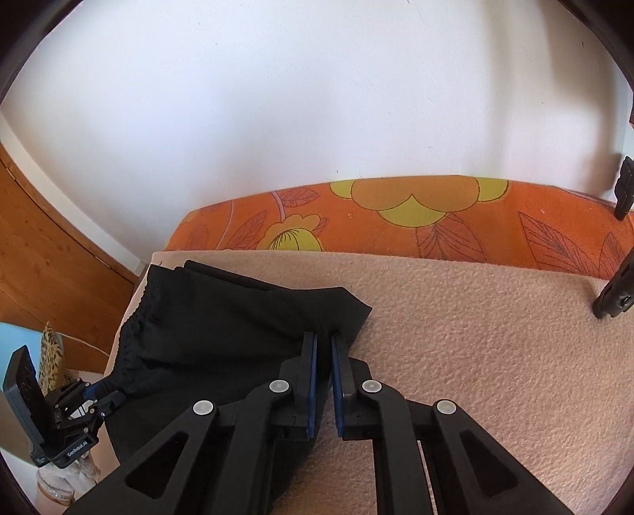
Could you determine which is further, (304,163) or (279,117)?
(304,163)

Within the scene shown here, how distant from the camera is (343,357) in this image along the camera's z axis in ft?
0.306

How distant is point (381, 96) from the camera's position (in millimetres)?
130

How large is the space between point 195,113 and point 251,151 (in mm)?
79

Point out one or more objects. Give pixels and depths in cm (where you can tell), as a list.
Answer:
- black metal rack (618, 277)
- orange flowered cover (396, 222): 16.4 cm
- wooden door (43, 253)

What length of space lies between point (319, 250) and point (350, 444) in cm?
13.3

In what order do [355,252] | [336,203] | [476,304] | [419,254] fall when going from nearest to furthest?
[476,304]
[419,254]
[355,252]
[336,203]

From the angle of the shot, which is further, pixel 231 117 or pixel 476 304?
pixel 231 117

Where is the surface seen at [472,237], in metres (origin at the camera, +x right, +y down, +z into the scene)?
(0.096, -0.022, 0.132)

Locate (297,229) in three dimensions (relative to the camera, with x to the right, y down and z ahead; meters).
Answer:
(-0.019, -0.037, 0.207)

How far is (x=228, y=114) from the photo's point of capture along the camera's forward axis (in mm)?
184

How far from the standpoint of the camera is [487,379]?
88 millimetres

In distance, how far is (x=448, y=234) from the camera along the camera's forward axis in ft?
0.462

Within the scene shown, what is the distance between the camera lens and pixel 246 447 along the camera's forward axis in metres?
0.049

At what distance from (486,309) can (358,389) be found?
0.272ft

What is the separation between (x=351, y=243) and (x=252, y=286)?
7.9cm

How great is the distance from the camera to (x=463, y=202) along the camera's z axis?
0.147 meters

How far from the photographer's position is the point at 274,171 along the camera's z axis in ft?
0.790
